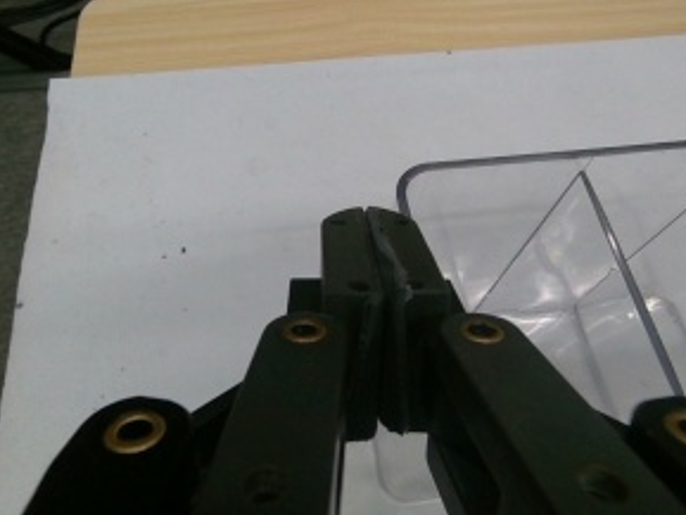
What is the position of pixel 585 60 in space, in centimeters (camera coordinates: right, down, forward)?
(12.6, -10.3, 26.9)

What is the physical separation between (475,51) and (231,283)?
176 millimetres

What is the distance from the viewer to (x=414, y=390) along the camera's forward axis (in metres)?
0.086

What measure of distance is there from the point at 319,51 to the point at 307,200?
11.6 cm

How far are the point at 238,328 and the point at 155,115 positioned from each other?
0.380ft

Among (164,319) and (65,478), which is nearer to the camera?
(65,478)

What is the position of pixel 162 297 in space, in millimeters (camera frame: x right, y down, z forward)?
(-71, 16, 200)

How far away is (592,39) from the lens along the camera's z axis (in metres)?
0.306

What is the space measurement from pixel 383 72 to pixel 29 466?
0.736 ft

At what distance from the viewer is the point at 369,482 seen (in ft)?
0.567

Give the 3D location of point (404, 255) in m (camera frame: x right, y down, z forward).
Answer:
(0.011, 0.000, 0.095)

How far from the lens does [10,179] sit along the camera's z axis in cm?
102.8

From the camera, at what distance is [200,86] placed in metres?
0.249

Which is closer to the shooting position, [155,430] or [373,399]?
[155,430]

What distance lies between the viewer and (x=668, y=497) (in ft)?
0.164

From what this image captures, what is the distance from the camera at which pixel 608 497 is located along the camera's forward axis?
52 mm

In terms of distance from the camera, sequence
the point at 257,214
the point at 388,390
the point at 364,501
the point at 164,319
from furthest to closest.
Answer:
the point at 257,214 > the point at 164,319 > the point at 364,501 > the point at 388,390

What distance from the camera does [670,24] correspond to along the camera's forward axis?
0.315m

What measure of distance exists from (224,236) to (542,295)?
13.2 cm

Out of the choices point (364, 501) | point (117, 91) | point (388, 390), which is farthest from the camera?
point (117, 91)

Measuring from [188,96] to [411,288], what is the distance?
0.659 ft

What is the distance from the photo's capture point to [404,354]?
8.6 centimetres

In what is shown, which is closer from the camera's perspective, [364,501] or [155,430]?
[155,430]
